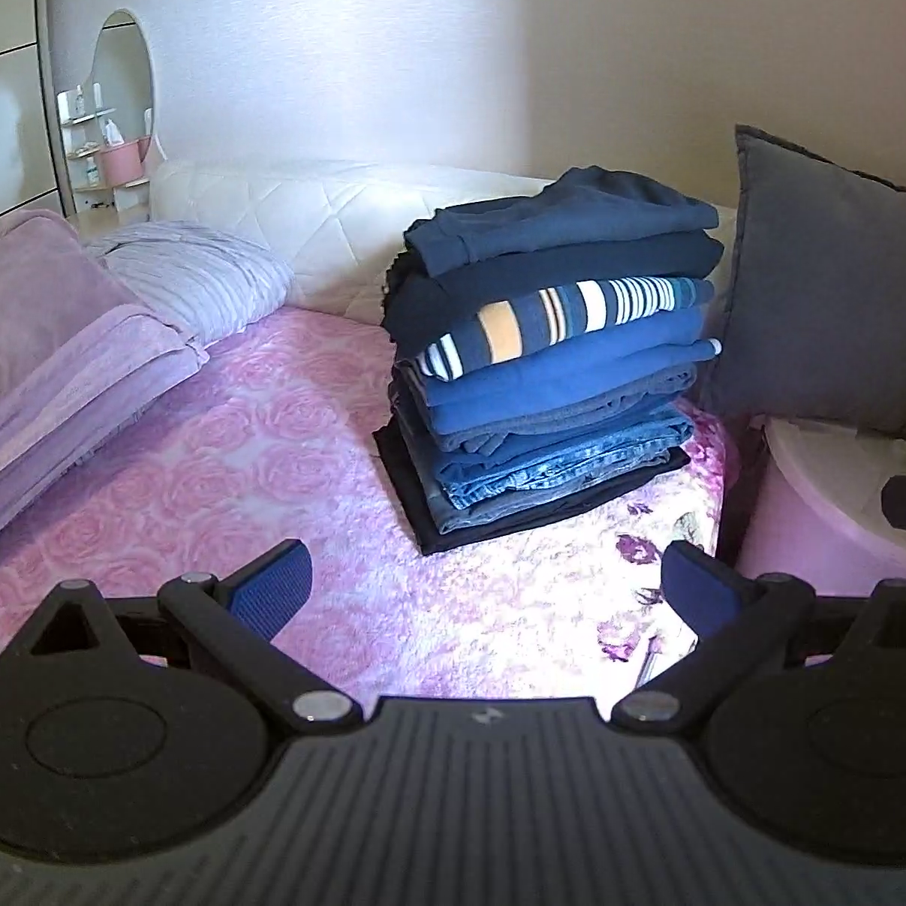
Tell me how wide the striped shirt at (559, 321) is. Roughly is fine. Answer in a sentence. The real-world width of the striped shirt at (559, 321) is close to 5 cm.
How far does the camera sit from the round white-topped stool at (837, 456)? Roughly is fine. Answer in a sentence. Judging by eye, the round white-topped stool at (837, 456) is 76 cm from the camera.
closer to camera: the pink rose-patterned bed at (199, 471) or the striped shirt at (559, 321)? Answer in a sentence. For the pink rose-patterned bed at (199, 471) versus the striped shirt at (559, 321), closer to the camera is the striped shirt.
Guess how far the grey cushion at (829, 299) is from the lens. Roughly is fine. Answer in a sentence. The estimated depth of the grey cushion at (829, 299) from the camera is 71 cm.
